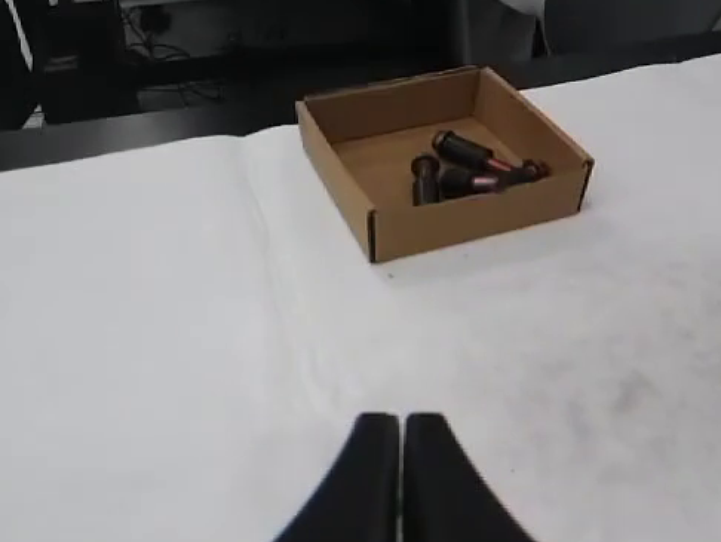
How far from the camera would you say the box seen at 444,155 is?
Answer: The box seen at 444,155 has a depth from the camera of 0.53 m.
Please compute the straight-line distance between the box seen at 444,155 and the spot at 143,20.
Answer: The estimated distance from the spot at 143,20 to the box seen at 444,155 is 2.39 m.
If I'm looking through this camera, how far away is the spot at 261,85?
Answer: The distance from the camera to the spot at 261,85 comes out to 2.20 m.
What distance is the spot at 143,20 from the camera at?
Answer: From the lens, the spot at 143,20 is about 2.63 m away.
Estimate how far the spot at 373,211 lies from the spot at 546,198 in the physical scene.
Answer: Going straight from the spot at 546,198 to the spot at 373,211 covers 0.12 m.
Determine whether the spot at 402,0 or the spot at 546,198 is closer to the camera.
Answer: In this photo, of the spot at 402,0 and the spot at 546,198, the one closer to the camera is the spot at 546,198.
